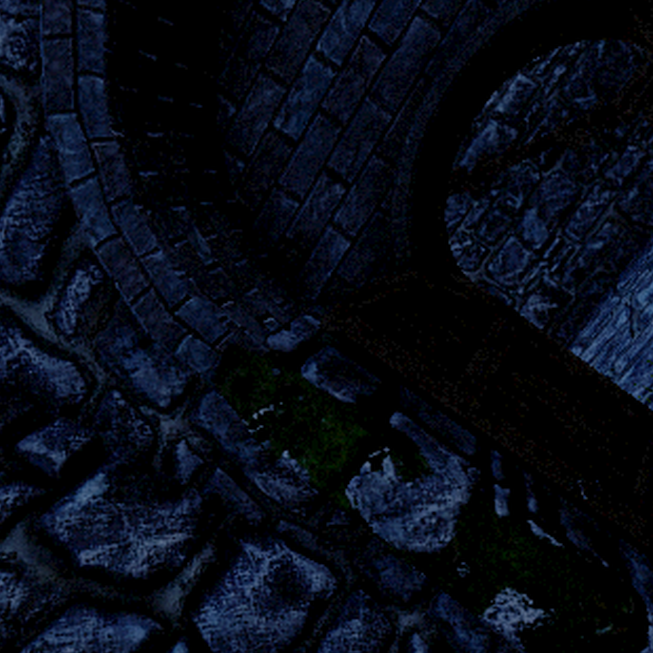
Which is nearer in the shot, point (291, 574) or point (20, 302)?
point (291, 574)

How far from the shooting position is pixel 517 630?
9.73ft

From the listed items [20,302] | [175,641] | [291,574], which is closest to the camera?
[175,641]

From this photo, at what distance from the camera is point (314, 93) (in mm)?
3914

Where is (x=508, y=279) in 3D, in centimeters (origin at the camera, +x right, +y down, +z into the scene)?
(297, -73, 1061)

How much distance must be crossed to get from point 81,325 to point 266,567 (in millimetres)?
1452

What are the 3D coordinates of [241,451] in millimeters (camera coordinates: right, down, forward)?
(-394, 628, 3361)

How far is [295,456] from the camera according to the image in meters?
3.06

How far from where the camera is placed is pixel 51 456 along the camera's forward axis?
3.41 metres

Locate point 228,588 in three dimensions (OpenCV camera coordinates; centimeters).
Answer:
(-44, 125, 318)

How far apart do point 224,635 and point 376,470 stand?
39.9 inches

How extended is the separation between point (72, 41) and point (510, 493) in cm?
280

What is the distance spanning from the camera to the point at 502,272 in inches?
418

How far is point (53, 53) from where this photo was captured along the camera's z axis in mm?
3081

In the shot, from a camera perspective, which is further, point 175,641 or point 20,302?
point 20,302

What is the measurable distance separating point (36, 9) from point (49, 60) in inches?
9.4

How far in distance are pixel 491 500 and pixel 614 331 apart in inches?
244

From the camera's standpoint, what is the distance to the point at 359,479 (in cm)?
301

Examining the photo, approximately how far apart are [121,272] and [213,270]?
432 mm

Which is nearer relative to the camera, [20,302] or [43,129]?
[43,129]

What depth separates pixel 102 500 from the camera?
131 inches

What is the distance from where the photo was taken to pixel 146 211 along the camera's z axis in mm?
3170

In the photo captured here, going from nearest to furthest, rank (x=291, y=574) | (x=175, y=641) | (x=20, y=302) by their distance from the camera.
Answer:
(x=175, y=641)
(x=291, y=574)
(x=20, y=302)
